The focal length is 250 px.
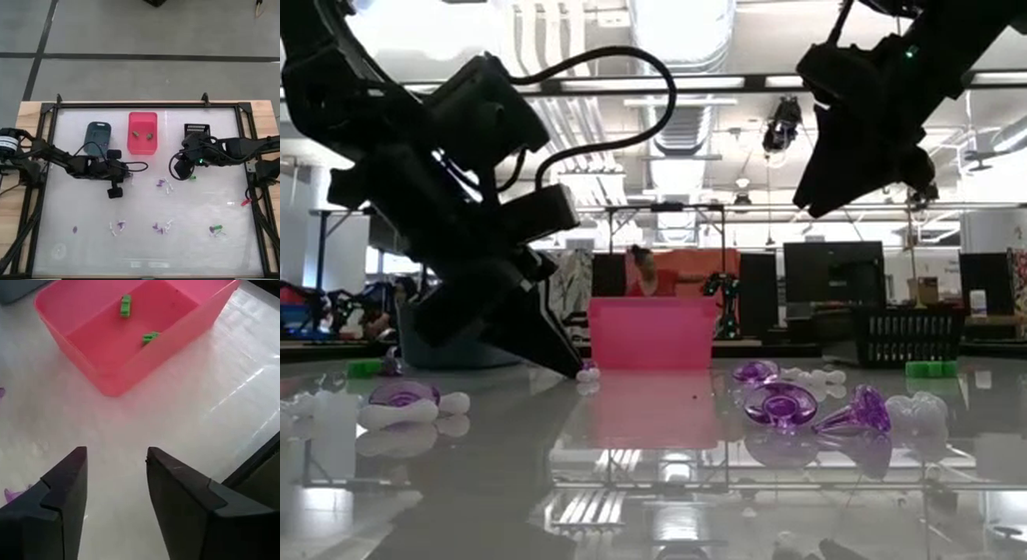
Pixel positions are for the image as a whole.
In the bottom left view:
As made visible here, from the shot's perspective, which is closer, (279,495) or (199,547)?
(199,547)

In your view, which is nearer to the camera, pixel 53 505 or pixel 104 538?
pixel 53 505

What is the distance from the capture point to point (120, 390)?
10.30 inches

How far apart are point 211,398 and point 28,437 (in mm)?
196

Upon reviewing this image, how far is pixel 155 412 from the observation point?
0.268m

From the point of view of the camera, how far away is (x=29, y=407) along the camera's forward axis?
0.266 meters

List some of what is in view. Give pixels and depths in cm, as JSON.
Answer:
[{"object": "pink bin", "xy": [141, 334], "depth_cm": 30.5}]

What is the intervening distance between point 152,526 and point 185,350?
7.53 inches

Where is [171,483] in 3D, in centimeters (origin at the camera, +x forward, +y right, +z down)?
(8.3, 1.0, 2.0)

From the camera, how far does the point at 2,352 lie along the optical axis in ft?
0.962

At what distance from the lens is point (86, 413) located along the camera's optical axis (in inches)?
10.45

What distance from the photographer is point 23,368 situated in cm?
28.5

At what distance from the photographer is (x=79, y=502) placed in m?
0.081

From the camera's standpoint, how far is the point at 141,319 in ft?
1.030

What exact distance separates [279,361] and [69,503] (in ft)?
0.975

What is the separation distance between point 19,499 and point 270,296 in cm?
37.0

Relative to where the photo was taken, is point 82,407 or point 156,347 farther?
point 82,407

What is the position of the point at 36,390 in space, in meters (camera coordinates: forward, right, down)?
(0.274, -0.118, -0.034)
